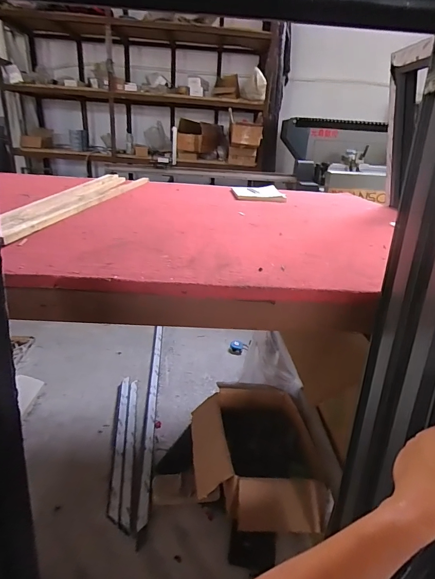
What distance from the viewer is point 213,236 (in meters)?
0.80

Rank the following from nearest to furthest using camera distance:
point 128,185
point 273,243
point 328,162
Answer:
point 273,243
point 128,185
point 328,162

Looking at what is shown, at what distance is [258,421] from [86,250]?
2.717ft

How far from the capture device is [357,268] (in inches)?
25.98

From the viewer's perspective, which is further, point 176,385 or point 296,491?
point 176,385

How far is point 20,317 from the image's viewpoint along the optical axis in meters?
0.52

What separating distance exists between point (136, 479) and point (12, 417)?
790mm

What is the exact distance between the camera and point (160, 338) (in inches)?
71.74

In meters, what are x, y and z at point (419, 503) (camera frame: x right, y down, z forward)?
(0.175, 0.186, 0.302)

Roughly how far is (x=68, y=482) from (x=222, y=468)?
47.5 centimetres

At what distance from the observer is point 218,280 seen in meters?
0.57

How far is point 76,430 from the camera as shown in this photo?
4.201ft

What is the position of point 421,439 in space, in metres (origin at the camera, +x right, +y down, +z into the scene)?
(0.206, 0.152, 0.352)

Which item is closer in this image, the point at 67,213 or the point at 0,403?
the point at 0,403

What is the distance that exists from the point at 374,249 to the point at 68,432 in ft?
3.87

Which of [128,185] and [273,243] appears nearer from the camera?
[273,243]

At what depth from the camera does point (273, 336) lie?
4.056 feet

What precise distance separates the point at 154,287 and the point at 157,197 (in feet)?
2.60

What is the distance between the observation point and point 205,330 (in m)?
1.93

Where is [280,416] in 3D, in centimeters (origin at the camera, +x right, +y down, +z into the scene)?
(21.0, 42.4, 116.2)

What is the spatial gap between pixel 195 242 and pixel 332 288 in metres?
0.31

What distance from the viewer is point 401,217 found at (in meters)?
0.52

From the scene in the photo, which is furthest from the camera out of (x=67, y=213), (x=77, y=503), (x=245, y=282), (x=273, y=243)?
(x=77, y=503)
